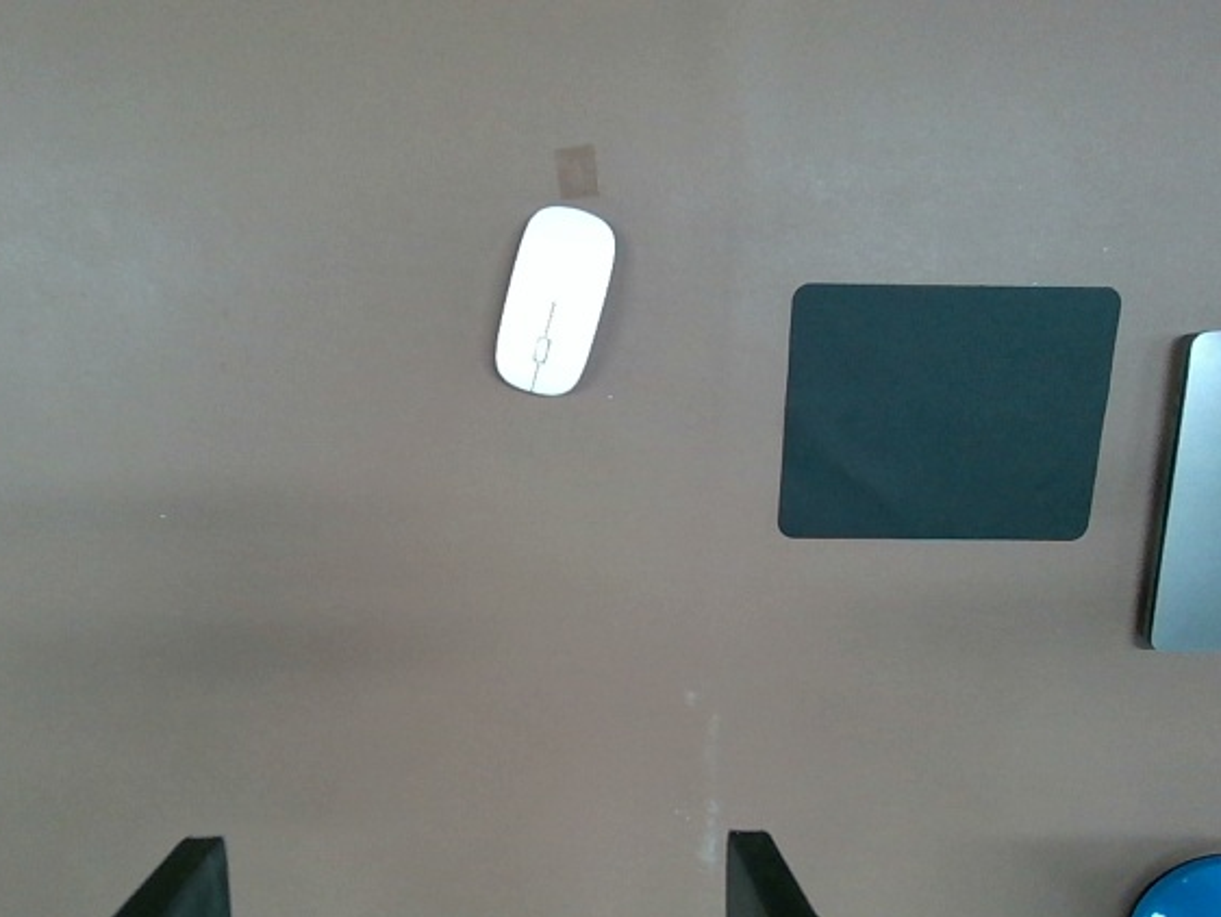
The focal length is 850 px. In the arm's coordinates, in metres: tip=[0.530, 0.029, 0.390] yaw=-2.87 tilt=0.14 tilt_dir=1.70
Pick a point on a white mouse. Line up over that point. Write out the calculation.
White mouse: pixel (559, 281)
Spot straight below the gripper: (531, 487)
Offset right in the picture ≈ 0.020 m
Offset up in the picture ≈ 0.128 m
Picture right, in the arm's axes = (cos(yaw), sin(yaw)) = (cos(-2.87), sin(-2.87)) = (-0.963, -0.268)
Picture up, in the arm's axes = (-sin(yaw), cos(yaw)) = (0.268, -0.963)
Move = offset right × picture right + offset up × picture up = 0.020 × (-0.963, -0.268) + 0.128 × (0.268, -0.963) = (0.015, -0.129) m
New position = tip + move = (0.530, 0.029) + (0.015, -0.129) = (0.545, -0.100) m
Length of the move = √(0.015² + (-0.129)²) = 0.130 m
Lined up before moving (within 0.02 m)? 0.130 ≥ 0.02, so no
